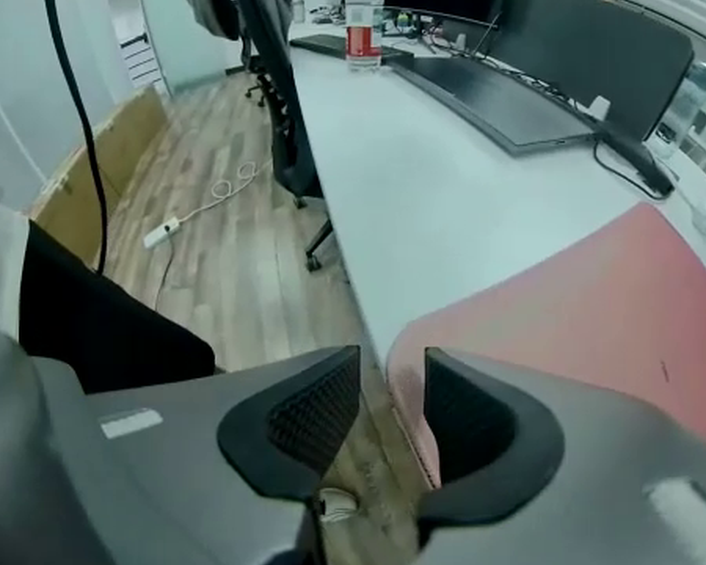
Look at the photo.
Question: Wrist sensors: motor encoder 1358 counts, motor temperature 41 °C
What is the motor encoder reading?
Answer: 1358 counts

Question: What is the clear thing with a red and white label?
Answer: A plastic bottle

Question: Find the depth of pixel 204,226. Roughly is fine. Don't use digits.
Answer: One hundred seventeen centimetres.

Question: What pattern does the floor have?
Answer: Wood-grain planks

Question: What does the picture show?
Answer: A gripper's two dark fingertips are at the edge of a white office desk with a pink sheet, a bottle and electronics on it, beside a chair and a wood-look floor.

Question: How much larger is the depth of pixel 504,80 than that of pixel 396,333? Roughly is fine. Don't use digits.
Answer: Fourteen centimetres.

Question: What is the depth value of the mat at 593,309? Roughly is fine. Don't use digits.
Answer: Twelve centimetres.

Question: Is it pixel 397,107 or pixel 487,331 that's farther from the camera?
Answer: Pixel 397,107.

